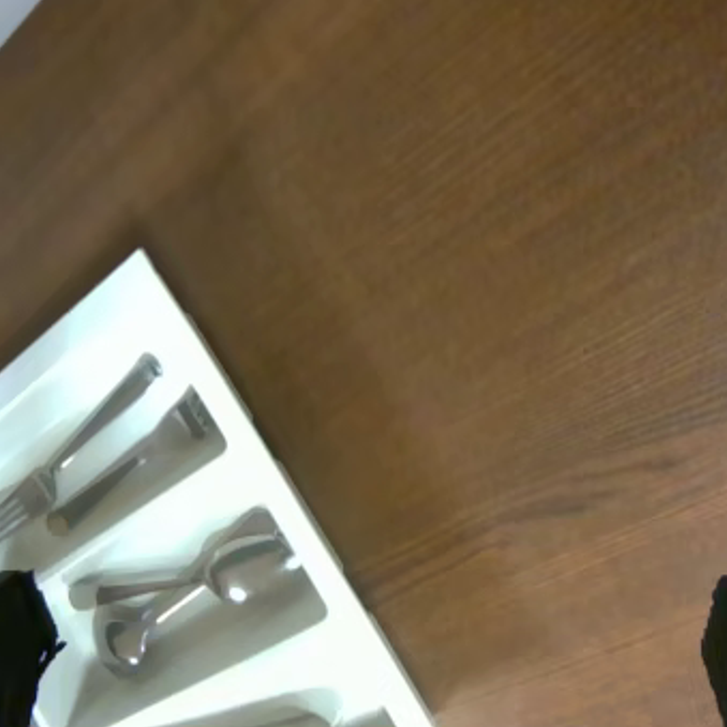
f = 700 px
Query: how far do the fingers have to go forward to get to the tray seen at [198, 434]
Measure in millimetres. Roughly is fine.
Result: approximately 283 mm
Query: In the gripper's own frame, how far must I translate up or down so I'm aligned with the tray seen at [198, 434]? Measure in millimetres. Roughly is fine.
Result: down: 144 mm
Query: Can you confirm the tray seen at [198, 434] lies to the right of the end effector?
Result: nope
